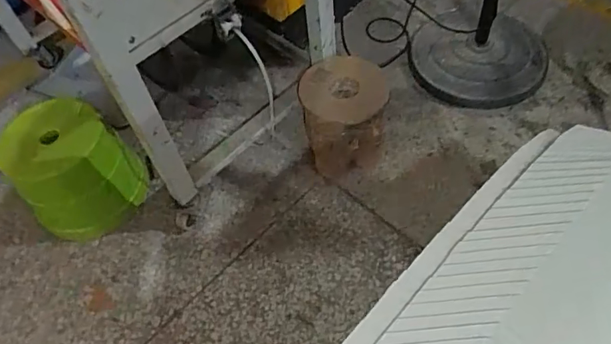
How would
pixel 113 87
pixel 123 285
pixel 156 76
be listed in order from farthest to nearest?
pixel 156 76, pixel 123 285, pixel 113 87

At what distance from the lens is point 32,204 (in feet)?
4.56

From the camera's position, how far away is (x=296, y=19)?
58.77 inches

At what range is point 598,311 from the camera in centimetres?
36.5

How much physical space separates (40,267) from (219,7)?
2.770ft

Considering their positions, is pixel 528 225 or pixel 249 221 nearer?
pixel 528 225

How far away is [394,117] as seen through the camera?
1513mm

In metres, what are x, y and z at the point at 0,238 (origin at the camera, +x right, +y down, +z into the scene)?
(-0.836, 0.182, 1.379)

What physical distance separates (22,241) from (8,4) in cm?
80.1

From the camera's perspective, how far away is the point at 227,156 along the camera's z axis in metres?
1.32

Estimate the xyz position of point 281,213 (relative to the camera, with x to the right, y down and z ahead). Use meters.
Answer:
(-0.065, 0.112, 1.343)

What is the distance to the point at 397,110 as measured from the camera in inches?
59.80

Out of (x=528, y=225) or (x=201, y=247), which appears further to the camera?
(x=201, y=247)

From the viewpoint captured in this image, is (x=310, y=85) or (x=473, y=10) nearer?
(x=310, y=85)

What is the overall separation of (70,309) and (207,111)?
722 mm

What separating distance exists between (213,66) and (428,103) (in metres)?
0.72

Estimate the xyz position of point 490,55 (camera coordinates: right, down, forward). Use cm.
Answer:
(58.9, -37.1, 156.1)

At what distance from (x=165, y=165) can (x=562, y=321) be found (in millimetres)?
979

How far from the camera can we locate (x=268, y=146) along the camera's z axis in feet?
4.75

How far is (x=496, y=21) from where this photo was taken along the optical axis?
1612 millimetres

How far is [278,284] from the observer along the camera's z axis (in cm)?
121.9

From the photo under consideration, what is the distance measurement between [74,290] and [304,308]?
59.2 centimetres

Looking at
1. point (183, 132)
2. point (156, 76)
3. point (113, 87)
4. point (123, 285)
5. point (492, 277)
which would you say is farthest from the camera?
point (156, 76)
